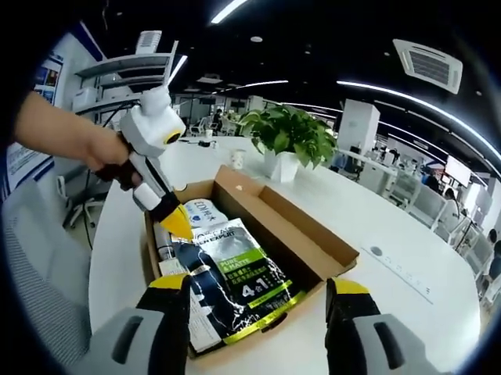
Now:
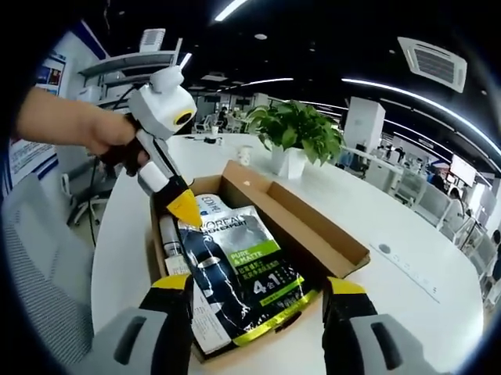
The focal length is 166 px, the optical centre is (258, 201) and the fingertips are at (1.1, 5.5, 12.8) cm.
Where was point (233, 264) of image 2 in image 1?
[222, 270]
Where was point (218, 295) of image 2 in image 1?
[208, 299]
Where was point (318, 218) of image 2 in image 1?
[310, 222]
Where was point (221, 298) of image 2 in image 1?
[211, 301]
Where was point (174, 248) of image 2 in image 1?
[169, 251]
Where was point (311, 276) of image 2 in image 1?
[301, 279]
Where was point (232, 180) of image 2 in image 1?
[224, 185]
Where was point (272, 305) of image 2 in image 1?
[261, 306]
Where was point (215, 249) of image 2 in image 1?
[205, 259]
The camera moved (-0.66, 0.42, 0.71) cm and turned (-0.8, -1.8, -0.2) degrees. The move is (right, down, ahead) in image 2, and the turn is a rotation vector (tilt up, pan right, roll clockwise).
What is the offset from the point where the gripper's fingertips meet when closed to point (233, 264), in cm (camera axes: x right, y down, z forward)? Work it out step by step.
Match in image 1: (222, 270)
Lens distortion: small
Corrected for the turn = (222, 270) rotated by (0.8, 1.8, 0.2) degrees = (227, 267)
Parallax in x = 227 − 233 = -6 px, too small to triangulate
Depth by eye ≈ 17.4 cm
Right of the camera ≈ -2.8 cm
Down from the camera ≈ 7.0 cm
From the fingertips = (right, down, depth) − fingertips = (-2.8, 7.0, 17.4) − (1.1, 5.5, 12.8) = (-3.9, 1.5, 4.6) cm
Is that point where the fingertips would close? no
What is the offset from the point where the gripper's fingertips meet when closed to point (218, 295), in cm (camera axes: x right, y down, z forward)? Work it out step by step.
Match in image 1: (208, 299)
Lens distortion: too large to triangulate
Depth by eye ≈ 14.0 cm
Right of the camera ≈ -3.9 cm
Down from the camera ≈ 9.3 cm
From the fingertips = (right, down, depth) − fingertips = (-3.9, 9.3, 14.0) − (1.1, 5.5, 12.8) = (-5.0, 3.8, 1.2) cm
Is that point where the fingertips would close? no
